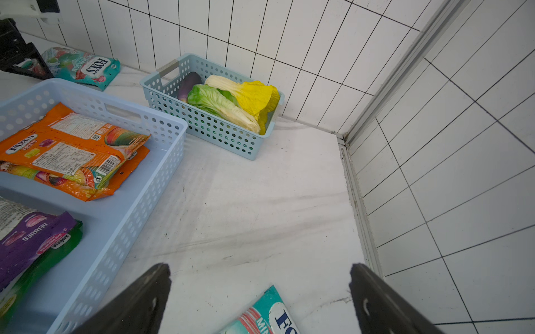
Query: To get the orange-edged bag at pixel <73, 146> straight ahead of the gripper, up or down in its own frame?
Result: Down.
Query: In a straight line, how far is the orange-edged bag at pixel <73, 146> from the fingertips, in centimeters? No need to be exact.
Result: About 38 centimeters.
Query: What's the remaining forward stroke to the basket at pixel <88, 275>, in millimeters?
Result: About 59 millimeters.
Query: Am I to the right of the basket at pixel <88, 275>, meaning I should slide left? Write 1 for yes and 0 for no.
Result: 1
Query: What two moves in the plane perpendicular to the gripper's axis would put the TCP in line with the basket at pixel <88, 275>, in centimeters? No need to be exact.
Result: Left by 18 centimeters, then down by 9 centimeters.
